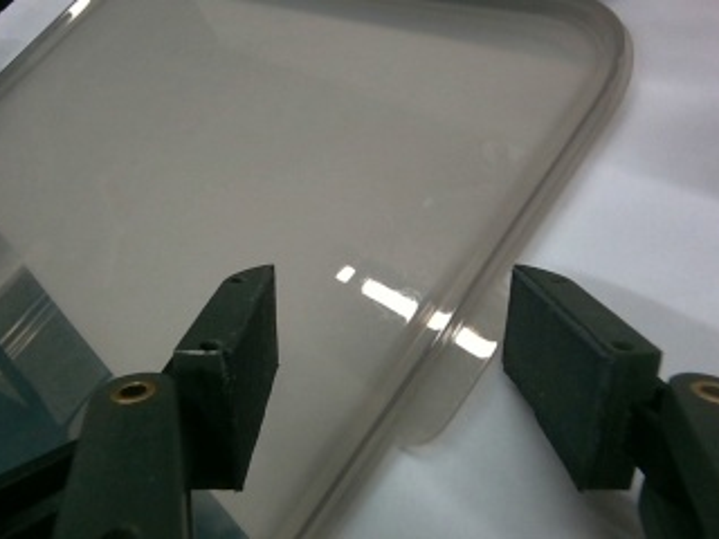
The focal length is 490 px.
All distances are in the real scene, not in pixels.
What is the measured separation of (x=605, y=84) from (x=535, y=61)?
2.3cm

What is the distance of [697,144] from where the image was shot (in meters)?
0.122

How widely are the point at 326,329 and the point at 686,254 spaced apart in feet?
0.286

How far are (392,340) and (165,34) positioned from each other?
0.689 feet

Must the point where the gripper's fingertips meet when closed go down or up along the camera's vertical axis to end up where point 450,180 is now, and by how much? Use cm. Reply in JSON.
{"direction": "up", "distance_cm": 3.4}

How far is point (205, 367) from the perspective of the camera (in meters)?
0.069

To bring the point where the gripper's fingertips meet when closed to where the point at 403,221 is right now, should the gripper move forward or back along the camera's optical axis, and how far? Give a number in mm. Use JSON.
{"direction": "forward", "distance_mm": 27}

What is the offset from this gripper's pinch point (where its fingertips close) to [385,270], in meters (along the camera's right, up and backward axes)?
(0.000, 0.008, -0.021)

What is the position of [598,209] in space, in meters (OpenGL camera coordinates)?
(0.060, 0.015, -0.122)

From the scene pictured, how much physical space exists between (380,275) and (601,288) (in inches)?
2.13

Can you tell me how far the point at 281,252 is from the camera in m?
0.149

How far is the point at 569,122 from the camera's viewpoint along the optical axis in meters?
0.137

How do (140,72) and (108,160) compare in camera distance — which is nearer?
(108,160)

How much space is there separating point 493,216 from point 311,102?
0.282ft

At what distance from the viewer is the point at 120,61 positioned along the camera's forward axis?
24.6 cm

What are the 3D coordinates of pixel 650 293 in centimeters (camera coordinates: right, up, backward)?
(6.5, -0.5, -10.9)

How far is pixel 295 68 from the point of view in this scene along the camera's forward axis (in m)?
0.192

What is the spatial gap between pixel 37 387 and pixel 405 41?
17.3 cm

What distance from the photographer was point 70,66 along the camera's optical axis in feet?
0.861

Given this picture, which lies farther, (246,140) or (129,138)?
(129,138)

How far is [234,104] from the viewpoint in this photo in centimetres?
19.4

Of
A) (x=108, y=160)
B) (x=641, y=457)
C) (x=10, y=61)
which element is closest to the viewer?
(x=641, y=457)

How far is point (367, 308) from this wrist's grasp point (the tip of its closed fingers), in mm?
18

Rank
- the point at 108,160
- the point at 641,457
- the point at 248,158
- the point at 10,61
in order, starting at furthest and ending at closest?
the point at 10,61, the point at 108,160, the point at 248,158, the point at 641,457

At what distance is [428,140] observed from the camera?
0.496 feet

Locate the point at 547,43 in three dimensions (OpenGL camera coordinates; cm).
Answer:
(5.9, 7.1, -15.4)

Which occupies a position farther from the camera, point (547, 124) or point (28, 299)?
point (28, 299)
